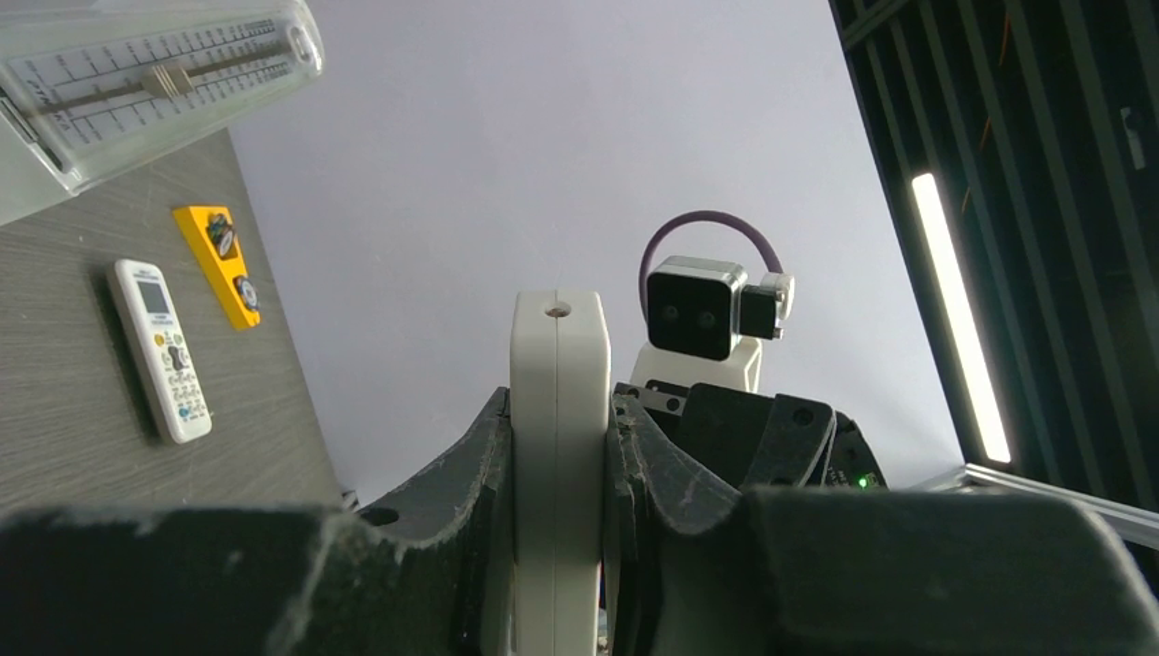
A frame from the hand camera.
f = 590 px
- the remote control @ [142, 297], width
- The remote control @ [142, 297] has a width of 3.7 centimetres.
